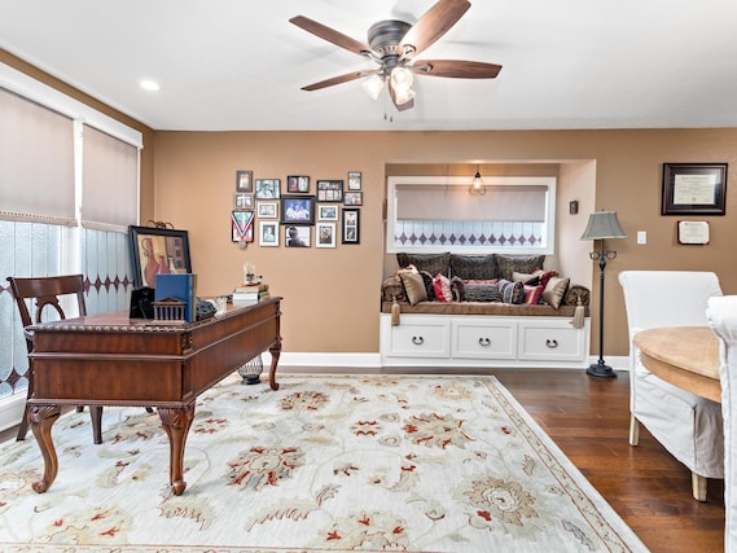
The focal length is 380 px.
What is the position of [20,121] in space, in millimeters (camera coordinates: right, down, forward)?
(-2309, -1031, 2604)

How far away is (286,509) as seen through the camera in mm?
1589

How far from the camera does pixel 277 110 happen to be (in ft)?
11.3

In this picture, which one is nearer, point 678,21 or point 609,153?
point 678,21

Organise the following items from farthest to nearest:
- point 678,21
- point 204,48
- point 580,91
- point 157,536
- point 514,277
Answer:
point 514,277 → point 580,91 → point 204,48 → point 678,21 → point 157,536

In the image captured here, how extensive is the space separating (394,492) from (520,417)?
1248 mm

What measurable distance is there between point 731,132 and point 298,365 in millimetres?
4868

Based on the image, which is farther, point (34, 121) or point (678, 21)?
point (34, 121)

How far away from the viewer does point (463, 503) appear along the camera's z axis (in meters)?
1.62

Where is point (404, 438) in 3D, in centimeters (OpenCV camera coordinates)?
(21, 95, 223)

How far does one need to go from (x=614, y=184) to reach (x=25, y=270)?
5.02 metres

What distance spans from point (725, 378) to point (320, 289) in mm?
3446

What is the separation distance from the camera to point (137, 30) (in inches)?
89.9

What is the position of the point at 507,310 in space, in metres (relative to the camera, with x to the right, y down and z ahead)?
(1.42, 0.34, 3.85)

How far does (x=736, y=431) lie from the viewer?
0.82 meters

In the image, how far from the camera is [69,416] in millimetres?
2608

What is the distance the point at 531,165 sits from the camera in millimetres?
4595

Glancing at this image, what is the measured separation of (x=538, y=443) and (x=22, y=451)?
2.83m

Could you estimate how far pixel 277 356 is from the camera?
10.2 feet

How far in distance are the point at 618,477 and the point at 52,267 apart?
3.89 meters

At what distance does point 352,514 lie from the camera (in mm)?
1552

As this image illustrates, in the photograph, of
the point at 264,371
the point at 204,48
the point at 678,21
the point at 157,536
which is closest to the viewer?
the point at 157,536

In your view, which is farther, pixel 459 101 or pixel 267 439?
pixel 459 101
